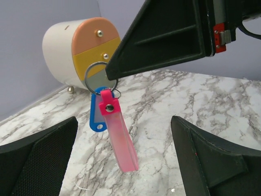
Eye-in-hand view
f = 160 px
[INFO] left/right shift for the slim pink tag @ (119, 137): left: 0.006 metres
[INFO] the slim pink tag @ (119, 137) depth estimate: 0.160 metres
